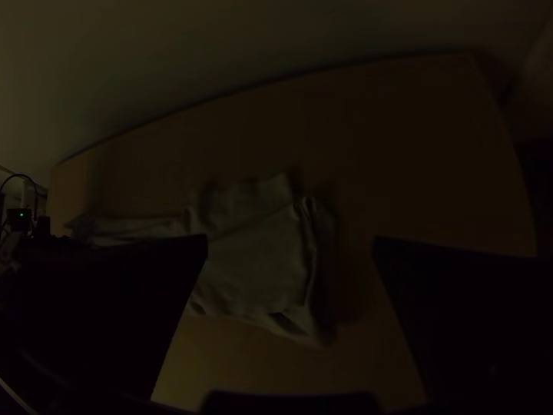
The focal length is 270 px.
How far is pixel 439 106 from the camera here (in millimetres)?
324

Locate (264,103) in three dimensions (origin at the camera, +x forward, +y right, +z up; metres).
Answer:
(0.420, -0.021, 0.174)

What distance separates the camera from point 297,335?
0.336m

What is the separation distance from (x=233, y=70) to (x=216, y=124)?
105 mm

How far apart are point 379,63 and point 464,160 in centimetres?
21.2

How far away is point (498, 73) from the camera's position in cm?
41.1

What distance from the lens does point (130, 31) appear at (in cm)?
29.5

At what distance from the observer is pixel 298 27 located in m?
0.338

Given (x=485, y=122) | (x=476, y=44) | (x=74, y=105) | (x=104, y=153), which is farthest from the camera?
(x=104, y=153)

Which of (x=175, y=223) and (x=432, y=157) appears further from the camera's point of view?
(x=175, y=223)

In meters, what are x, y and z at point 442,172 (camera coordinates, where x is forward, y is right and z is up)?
(0.310, 0.228, 0.042)

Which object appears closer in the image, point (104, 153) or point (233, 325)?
point (233, 325)

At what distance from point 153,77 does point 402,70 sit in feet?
1.455

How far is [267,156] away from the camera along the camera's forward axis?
0.399m

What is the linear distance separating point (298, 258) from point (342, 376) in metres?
0.185

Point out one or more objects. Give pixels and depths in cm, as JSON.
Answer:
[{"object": "shirt", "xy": [253, 262], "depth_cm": 37.1}]

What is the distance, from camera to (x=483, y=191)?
11.19 inches

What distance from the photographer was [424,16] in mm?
296
